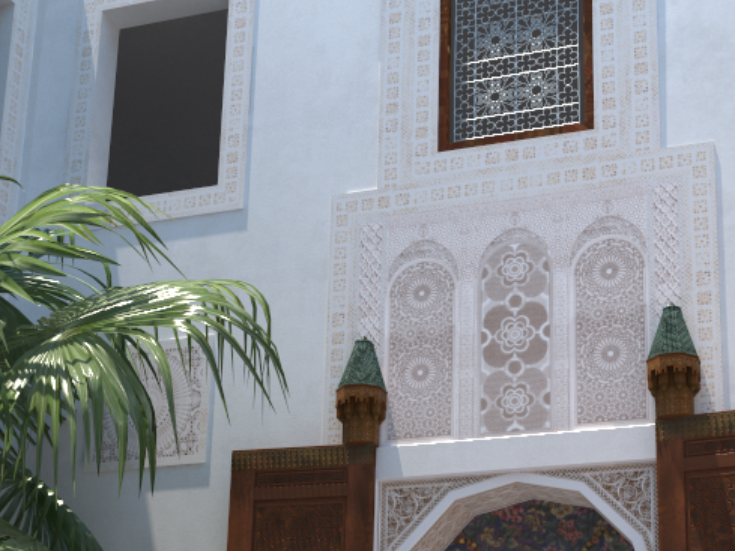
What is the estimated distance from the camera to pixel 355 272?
5426mm

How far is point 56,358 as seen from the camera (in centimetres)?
404

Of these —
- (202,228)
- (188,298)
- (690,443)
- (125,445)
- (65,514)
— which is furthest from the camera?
(202,228)

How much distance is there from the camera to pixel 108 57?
6467 millimetres

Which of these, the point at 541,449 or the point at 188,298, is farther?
the point at 541,449

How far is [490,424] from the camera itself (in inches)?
195

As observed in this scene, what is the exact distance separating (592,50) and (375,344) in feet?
4.80

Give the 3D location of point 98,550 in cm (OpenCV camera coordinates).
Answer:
(-95, 96, 462)

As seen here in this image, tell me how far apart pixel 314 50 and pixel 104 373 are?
2.40 m

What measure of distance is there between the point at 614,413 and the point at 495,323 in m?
0.61

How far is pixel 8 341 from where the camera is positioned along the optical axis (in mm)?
4743

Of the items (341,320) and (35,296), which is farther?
(341,320)

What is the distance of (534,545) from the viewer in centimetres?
497

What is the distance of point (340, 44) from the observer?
591 centimetres

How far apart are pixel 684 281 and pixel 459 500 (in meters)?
1.17

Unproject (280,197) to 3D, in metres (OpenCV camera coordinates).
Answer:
(-0.36, -0.31, 5.71)

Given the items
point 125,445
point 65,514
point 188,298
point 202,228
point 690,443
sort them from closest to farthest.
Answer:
point 125,445
point 188,298
point 690,443
point 65,514
point 202,228

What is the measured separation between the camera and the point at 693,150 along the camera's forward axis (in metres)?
5.09

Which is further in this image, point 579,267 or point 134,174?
point 134,174

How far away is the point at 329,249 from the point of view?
5513 mm

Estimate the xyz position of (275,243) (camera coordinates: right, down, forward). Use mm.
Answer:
(-375, -121, 5627)

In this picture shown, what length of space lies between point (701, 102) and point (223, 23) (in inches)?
123

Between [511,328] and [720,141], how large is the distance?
1056 millimetres
